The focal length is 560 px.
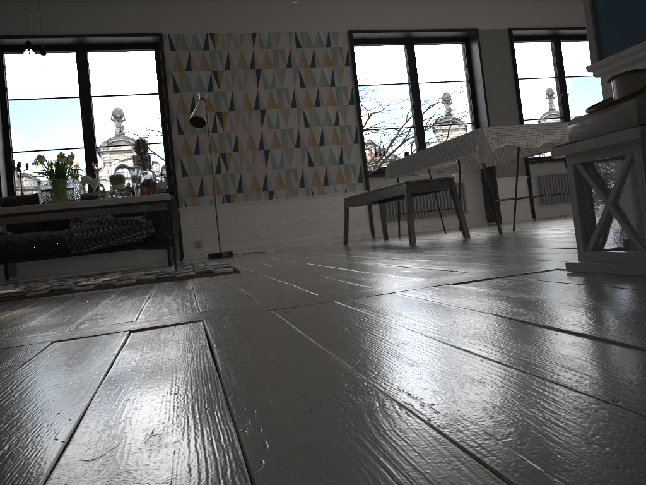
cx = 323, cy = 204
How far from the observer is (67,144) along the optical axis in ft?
115

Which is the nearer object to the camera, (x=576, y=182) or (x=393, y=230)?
(x=576, y=182)

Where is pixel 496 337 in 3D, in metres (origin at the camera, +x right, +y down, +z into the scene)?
(0.25, 0.19, 0.79)

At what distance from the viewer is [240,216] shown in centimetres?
654

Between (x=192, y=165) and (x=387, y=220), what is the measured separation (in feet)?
8.37

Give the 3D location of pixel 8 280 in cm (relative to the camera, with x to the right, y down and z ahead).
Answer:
(-322, 78, 572)

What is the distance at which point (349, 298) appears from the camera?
138 cm

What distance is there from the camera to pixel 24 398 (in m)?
0.74

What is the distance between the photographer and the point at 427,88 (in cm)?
4148

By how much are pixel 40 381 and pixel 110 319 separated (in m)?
0.68

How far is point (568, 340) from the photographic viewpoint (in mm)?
731

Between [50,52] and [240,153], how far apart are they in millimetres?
2413

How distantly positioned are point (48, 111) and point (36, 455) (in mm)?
38716

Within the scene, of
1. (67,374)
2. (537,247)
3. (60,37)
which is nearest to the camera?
(67,374)

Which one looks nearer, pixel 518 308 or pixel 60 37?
pixel 518 308

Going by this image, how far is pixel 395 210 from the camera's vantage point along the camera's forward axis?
24.0ft

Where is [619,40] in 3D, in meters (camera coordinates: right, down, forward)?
(0.88, -0.48, 1.65)

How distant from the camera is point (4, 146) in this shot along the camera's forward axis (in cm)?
614

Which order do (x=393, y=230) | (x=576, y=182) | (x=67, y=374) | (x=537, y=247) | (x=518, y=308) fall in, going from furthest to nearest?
(x=393, y=230)
(x=537, y=247)
(x=576, y=182)
(x=518, y=308)
(x=67, y=374)

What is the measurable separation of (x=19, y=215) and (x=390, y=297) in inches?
109

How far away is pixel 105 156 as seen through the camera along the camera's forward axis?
3547 centimetres

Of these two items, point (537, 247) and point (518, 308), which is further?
point (537, 247)

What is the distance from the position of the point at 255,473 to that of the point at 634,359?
0.44m
